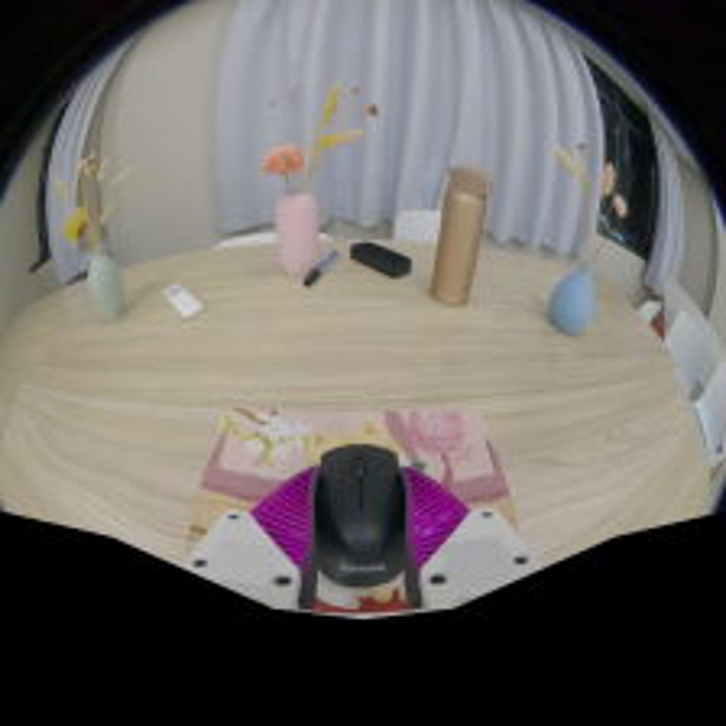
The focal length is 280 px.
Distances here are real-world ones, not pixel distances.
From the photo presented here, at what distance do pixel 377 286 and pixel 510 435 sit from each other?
0.313 m

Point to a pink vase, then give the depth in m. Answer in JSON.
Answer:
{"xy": [299, 231], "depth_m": 0.415}

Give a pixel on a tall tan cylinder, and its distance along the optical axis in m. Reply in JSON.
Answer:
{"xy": [458, 238], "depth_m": 0.354}

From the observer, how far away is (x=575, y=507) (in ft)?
0.597

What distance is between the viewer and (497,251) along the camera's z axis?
69.4 centimetres

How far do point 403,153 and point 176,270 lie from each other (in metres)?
0.791

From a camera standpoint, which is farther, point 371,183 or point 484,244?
point 484,244

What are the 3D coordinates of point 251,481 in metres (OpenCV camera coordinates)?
(-0.091, 0.097, 0.203)

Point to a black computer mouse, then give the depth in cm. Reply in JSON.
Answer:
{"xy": [361, 507], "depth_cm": 11.4}

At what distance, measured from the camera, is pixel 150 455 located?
8.05 inches

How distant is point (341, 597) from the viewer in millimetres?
139

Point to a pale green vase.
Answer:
[105,283]

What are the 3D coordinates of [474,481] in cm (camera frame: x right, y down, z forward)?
(9.4, 10.1, 21.2)

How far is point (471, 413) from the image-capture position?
0.267m

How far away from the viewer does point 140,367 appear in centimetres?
28.9

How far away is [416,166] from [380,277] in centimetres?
63.2

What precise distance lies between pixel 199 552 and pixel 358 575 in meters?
0.070

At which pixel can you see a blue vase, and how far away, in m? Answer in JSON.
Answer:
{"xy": [575, 299], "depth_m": 0.349}

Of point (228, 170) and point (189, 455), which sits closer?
point (189, 455)

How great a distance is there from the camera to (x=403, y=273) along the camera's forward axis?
0.488 metres

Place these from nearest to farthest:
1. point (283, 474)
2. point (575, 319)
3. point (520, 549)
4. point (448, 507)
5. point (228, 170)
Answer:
point (520, 549) → point (448, 507) → point (283, 474) → point (575, 319) → point (228, 170)

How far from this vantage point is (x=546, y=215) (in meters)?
0.888
